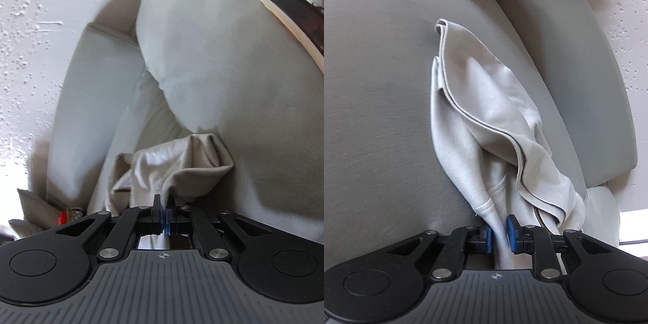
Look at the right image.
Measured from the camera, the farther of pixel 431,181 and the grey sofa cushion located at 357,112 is pixel 431,181.
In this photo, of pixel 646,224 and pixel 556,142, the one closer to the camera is pixel 556,142.
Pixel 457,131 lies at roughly 127 mm from the camera.
